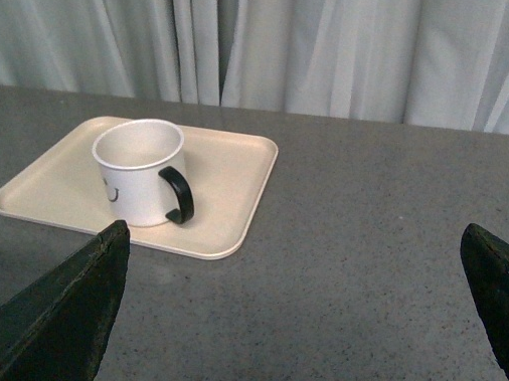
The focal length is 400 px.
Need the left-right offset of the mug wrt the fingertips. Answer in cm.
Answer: Left: 15.8 cm
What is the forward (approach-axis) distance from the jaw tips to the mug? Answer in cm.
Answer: 33.3 cm
